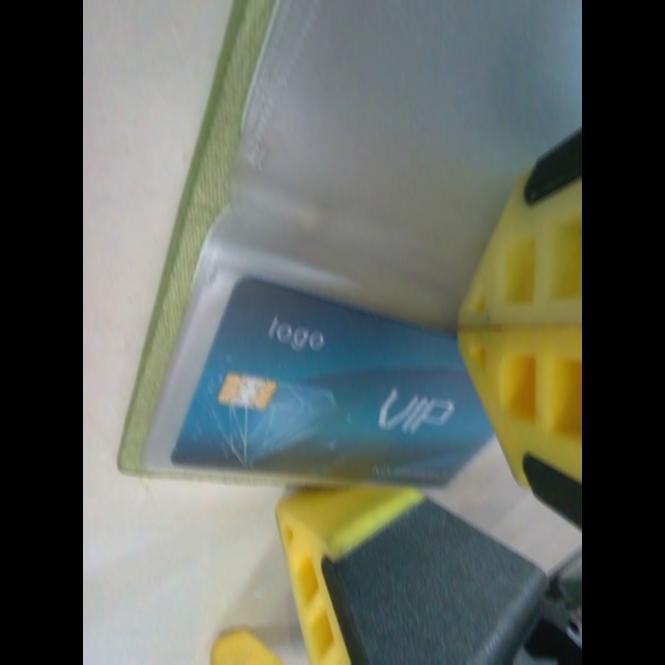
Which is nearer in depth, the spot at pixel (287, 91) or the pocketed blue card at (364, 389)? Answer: the spot at pixel (287, 91)
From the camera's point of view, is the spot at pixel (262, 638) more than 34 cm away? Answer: no
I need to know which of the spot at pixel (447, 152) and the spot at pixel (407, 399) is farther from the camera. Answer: the spot at pixel (407, 399)
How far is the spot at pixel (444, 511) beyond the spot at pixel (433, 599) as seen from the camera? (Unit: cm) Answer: 2.2 cm
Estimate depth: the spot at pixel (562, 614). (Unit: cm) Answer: 9.9 cm
